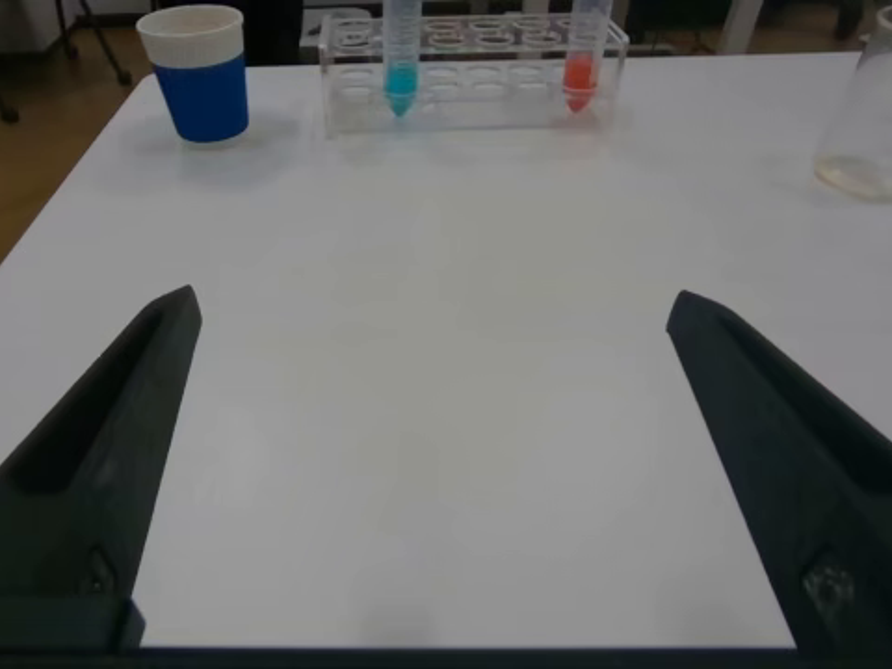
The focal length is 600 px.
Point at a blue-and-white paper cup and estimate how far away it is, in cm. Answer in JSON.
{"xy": [194, 39], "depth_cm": 41.7}
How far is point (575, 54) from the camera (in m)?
0.473
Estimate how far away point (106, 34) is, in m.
3.018
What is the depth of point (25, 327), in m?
0.337
